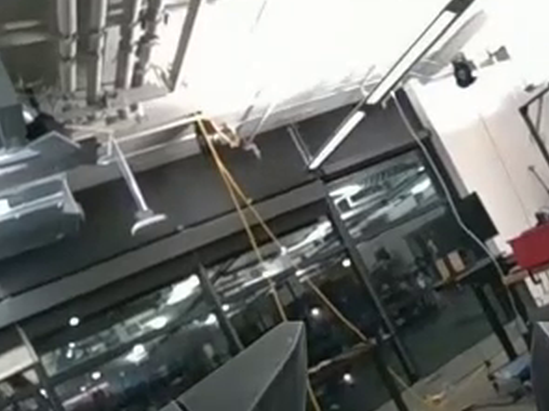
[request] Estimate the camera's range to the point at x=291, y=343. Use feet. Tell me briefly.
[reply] Depth: 0.3 ft.
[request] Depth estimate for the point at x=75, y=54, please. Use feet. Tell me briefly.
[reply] Roughly 11.4 ft from the viewpoint.
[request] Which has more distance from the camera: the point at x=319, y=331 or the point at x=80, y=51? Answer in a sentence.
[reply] The point at x=319, y=331 is further away.
